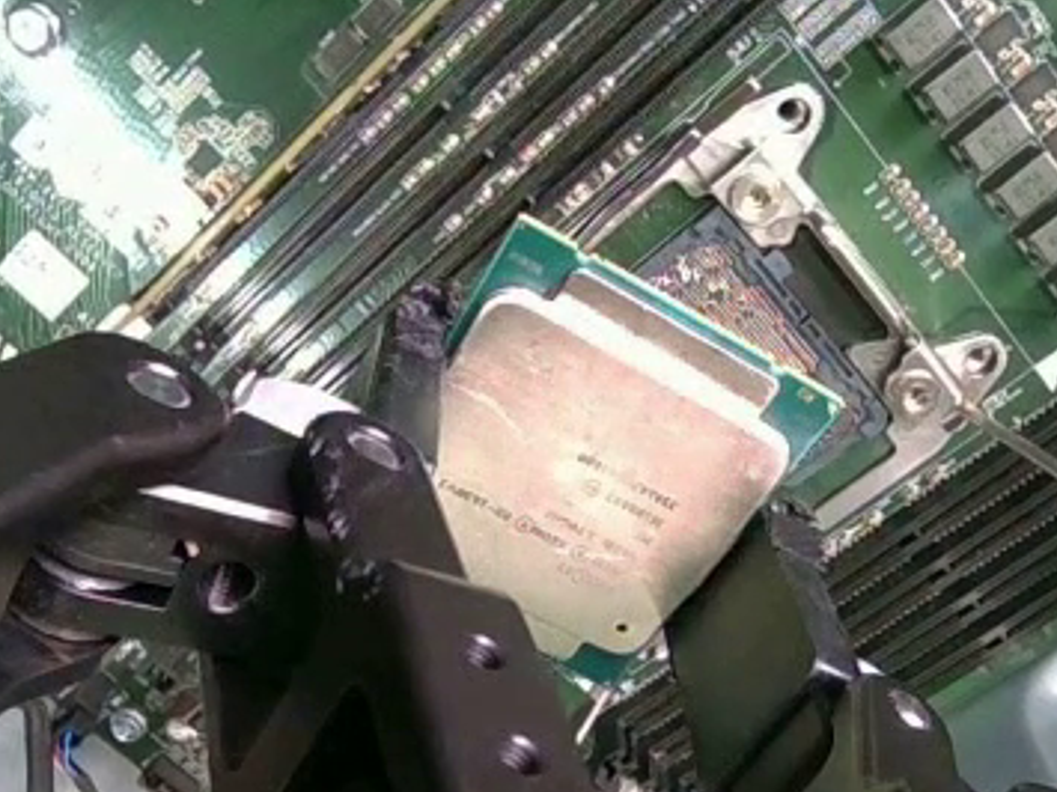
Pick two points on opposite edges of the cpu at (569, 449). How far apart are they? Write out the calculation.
True span ≈ 4.2 cm
Endpoints: (443, 376), (731, 544)
Span in the image = √((731 − 443)² + (544 − 376)²) = 333 px
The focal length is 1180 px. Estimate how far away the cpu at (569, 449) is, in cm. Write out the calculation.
Distance from the camera = focal length × true span ÷ span in the image = 1180 × 4.2 ÷ 333 = 14.9 cm
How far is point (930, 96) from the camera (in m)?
0.18
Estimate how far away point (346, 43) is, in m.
0.19
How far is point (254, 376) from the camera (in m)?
0.21
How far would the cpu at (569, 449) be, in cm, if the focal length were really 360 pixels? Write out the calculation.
Distance from the camera = focal length × true span ÷ span in the image = 360 × 4.2 ÷ 333 = 4.5 cm
